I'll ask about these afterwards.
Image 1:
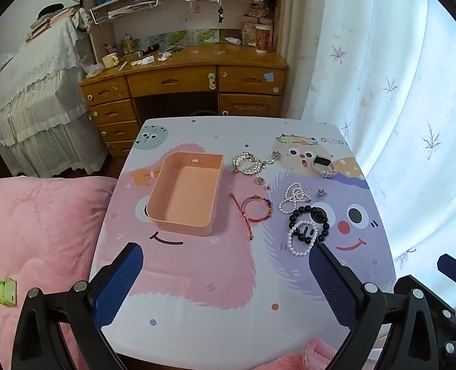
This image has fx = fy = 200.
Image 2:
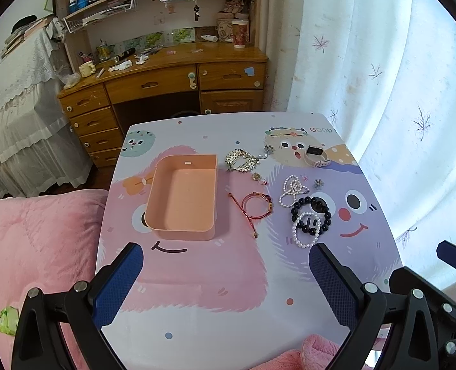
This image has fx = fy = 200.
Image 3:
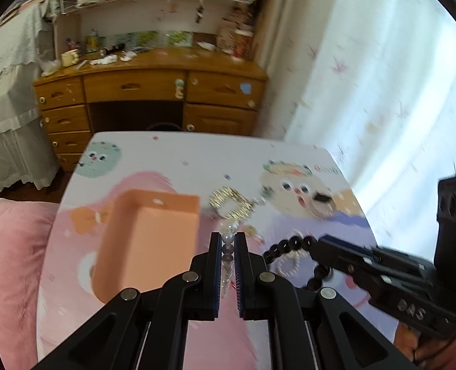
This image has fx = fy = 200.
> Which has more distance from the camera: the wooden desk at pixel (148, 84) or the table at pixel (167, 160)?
The wooden desk
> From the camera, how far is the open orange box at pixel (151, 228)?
11.3in
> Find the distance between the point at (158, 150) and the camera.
16.1in
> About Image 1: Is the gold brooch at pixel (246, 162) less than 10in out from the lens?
No
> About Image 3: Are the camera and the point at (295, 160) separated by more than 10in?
Yes
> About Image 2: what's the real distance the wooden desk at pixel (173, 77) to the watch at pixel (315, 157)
29.5in
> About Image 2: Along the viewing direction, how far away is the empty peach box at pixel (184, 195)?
16.1in
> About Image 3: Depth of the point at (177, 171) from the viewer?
14.9in
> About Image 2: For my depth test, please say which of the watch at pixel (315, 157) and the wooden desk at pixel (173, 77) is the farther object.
The wooden desk
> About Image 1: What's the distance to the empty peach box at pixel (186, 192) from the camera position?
16.7in
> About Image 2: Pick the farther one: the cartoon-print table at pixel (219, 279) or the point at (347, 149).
The point at (347, 149)
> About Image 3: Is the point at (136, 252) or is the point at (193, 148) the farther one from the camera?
The point at (193, 148)
